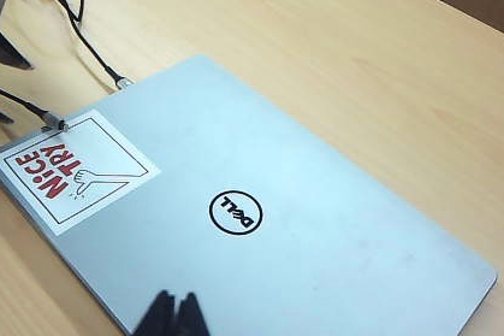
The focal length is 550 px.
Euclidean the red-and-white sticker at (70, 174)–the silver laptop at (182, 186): 84 mm
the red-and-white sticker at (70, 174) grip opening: 90 mm
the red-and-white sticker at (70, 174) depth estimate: 411 mm
